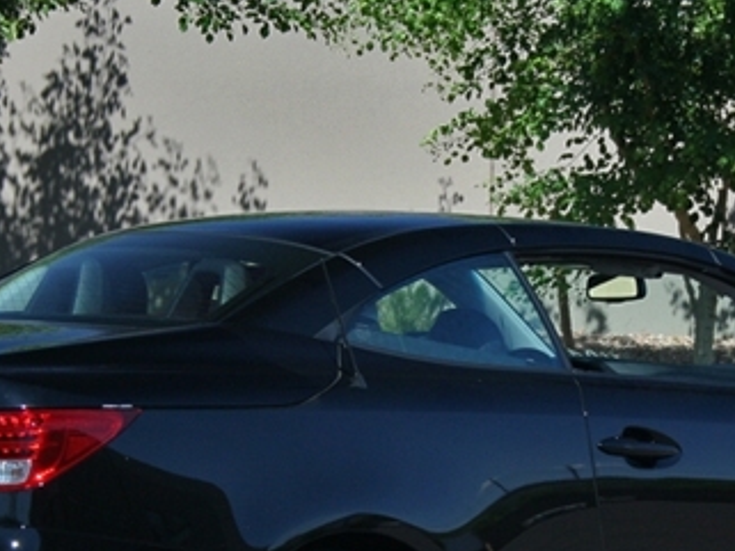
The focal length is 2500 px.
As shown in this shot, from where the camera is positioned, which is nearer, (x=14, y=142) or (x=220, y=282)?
(x=220, y=282)

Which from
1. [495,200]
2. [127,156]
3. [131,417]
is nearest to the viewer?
[131,417]

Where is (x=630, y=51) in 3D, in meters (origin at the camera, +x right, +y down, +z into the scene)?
(1.38, -1.18, 13.12)

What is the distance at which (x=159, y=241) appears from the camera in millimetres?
6899

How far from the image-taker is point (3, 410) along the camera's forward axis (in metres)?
5.70

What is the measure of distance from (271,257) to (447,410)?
0.66 meters

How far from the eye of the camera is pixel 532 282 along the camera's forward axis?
6.78 m

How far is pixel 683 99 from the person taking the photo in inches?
522

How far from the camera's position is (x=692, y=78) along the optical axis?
13.2m

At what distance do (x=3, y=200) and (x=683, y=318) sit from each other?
12.0 meters

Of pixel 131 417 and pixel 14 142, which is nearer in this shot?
pixel 131 417

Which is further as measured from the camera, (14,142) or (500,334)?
(14,142)

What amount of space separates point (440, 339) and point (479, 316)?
160 mm

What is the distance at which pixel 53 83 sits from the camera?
1872 centimetres

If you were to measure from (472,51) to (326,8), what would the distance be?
3.49 metres

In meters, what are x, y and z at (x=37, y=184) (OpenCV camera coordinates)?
(-2.48, -0.69, 18.90)

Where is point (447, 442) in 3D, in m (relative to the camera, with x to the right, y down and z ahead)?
(0.20, 0.42, 6.23)

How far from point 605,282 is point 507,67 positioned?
23.7ft

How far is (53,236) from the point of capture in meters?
18.9

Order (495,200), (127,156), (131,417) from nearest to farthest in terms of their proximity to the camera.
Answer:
(131,417)
(495,200)
(127,156)

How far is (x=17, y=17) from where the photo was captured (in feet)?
47.0

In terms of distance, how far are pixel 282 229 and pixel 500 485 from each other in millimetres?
1018

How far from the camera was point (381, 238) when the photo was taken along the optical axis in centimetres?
662
